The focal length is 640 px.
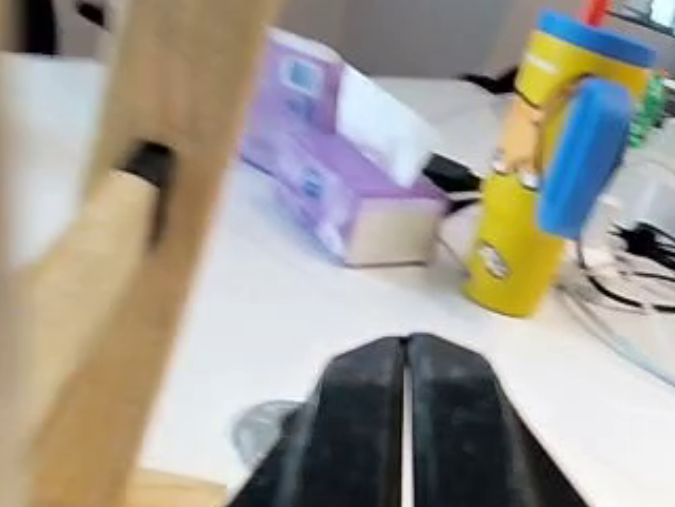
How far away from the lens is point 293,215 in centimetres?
54.8

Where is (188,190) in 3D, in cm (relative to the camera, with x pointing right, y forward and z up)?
(-3.9, 17.7, 1.6)

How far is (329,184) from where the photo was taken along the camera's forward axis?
0.502 meters

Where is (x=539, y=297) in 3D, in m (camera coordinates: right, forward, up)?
(0.159, 0.490, -0.034)

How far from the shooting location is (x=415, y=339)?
8.7 cm

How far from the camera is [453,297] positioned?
0.504 metres

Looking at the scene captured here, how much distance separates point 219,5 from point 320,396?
119 millimetres

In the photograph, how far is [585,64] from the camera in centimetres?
41.1

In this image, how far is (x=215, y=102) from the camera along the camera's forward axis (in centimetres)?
17.0

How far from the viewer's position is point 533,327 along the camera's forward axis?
490mm

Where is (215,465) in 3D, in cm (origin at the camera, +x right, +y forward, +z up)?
(-5.6, 28.7, -9.7)

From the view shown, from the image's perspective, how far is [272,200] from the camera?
0.592 metres

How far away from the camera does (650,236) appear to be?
68.6cm
